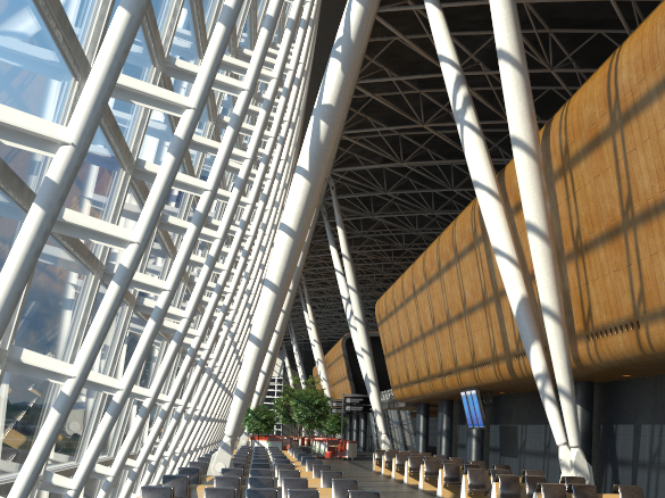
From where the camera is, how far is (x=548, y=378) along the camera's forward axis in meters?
22.3

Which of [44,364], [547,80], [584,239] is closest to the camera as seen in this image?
[44,364]

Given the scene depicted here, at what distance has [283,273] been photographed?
20.2 m

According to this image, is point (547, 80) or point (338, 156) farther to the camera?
point (338, 156)

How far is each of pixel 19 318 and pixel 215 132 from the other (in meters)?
9.68

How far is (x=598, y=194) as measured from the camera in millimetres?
18358

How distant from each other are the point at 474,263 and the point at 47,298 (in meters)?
20.5

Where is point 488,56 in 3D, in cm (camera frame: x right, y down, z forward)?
(659, -797, 4408)

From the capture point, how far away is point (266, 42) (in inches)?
435

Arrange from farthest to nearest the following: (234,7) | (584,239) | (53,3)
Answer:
(584,239) > (234,7) > (53,3)

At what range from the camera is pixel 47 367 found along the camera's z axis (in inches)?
303

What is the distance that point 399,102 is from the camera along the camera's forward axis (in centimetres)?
4946

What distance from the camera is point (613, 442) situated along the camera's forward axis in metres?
23.3

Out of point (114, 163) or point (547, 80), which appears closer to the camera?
point (114, 163)

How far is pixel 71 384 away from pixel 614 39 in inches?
1525

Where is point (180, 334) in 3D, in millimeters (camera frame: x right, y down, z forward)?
(-1975, 1113, 13110)

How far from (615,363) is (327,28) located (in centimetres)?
1720

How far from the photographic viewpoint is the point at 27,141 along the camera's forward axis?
5242 mm

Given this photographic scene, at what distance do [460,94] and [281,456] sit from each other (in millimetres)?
10774

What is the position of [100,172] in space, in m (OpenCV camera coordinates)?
(-2.13, -0.68, 9.63)

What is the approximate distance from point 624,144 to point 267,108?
6496mm

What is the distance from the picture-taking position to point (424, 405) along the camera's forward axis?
157ft

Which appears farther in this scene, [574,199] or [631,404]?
[631,404]
